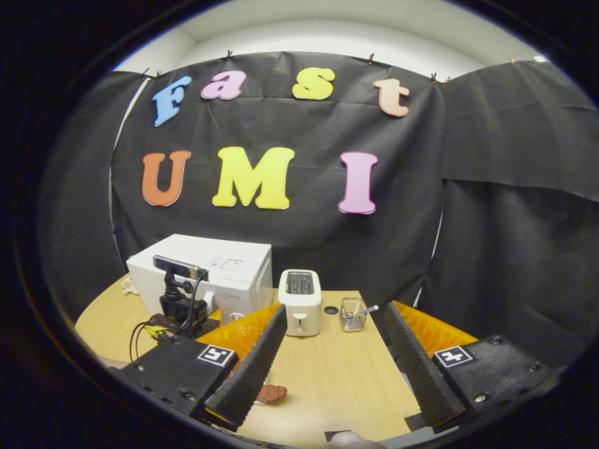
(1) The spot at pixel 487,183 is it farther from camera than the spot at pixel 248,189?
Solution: no
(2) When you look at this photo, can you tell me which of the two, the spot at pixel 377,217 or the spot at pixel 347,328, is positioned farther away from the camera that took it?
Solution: spot at pixel 377,217
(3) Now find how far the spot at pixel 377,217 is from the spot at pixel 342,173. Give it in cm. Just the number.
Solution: 27.5
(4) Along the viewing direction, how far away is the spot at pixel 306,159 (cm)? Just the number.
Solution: 84.0
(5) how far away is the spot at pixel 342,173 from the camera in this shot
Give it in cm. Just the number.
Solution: 82.8
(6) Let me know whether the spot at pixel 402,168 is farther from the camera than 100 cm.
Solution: no
